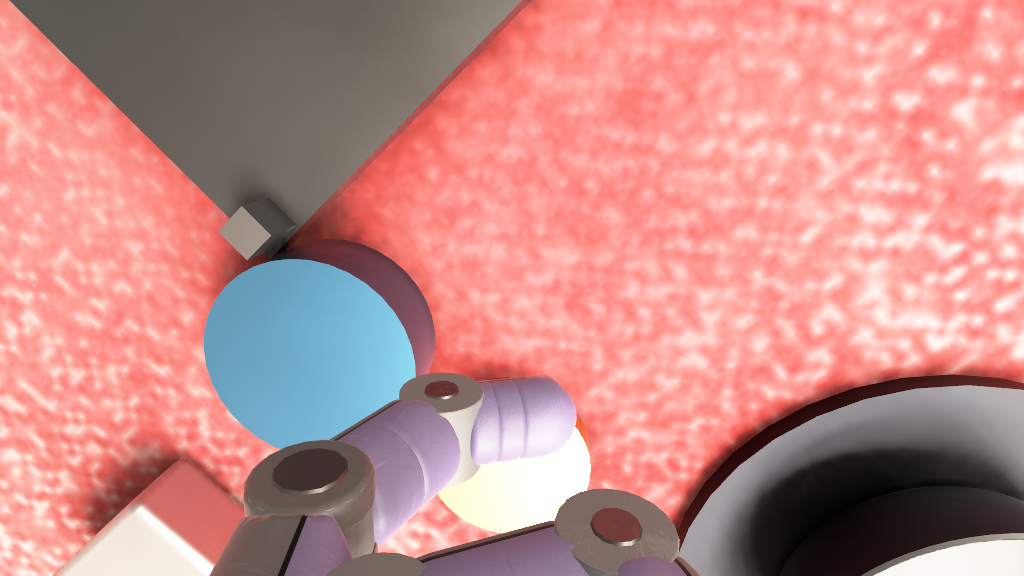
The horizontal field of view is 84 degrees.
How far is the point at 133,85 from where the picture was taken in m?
0.225

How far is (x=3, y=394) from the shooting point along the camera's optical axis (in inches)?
11.66

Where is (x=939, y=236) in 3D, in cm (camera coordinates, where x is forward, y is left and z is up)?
(22.7, -17.1, 2.1)

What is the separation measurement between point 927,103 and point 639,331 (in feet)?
0.455

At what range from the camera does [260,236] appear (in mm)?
217

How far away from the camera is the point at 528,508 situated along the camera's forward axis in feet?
0.878

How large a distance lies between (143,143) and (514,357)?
0.189 metres

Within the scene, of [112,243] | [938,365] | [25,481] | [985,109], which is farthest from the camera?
[25,481]

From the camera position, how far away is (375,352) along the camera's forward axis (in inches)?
8.98

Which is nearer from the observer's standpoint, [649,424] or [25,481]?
[649,424]

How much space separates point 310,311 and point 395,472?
14.6 cm

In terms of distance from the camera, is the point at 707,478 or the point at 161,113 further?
the point at 707,478

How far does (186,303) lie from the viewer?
269mm

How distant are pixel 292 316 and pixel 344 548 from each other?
16.5 centimetres

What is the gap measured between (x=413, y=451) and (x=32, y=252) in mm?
274

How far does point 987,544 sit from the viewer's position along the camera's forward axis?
24.9 cm

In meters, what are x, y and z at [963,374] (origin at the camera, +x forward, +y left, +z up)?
(0.243, -0.194, -0.037)

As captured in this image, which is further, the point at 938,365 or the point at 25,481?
the point at 25,481

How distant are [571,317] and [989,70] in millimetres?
181

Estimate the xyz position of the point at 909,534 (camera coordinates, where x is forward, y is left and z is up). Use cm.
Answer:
(21.7, -15.2, -9.5)

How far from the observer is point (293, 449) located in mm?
93

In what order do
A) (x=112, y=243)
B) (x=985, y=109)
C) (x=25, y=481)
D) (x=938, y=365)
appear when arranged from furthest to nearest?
(x=25, y=481) → (x=112, y=243) → (x=938, y=365) → (x=985, y=109)

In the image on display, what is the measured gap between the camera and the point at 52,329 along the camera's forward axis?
281mm
